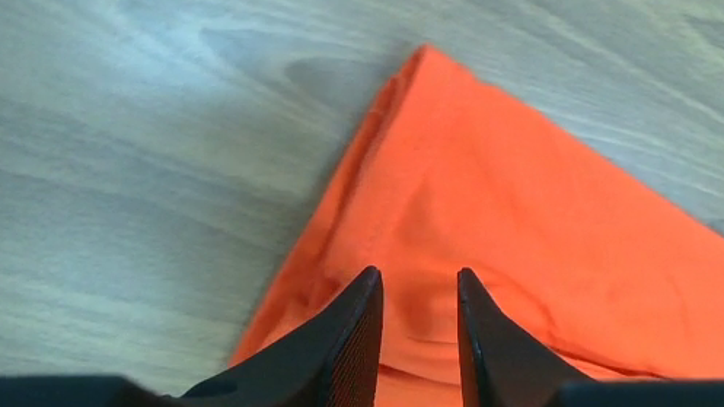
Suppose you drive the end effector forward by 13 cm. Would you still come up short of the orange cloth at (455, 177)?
No
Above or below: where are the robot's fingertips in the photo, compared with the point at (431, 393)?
Above
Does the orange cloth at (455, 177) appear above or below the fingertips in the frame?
Above
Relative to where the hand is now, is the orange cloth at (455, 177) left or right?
Right
